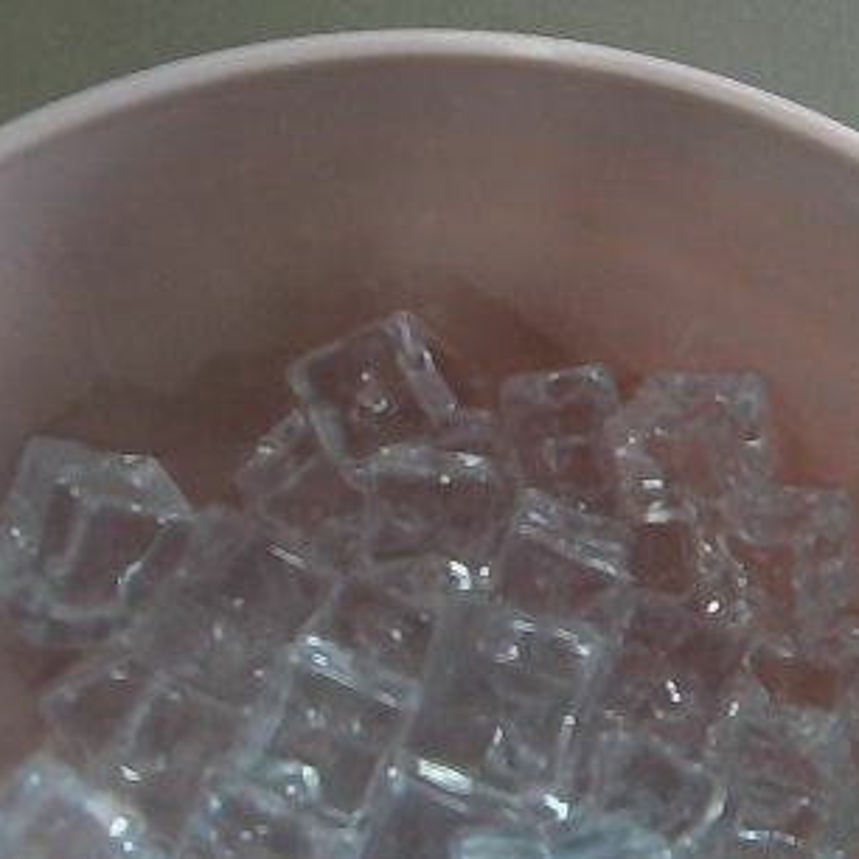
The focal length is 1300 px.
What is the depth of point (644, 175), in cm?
16.4
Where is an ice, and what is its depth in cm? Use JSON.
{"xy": [91, 523], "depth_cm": 19.0}
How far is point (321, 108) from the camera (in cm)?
15.5
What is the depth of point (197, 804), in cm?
17.5
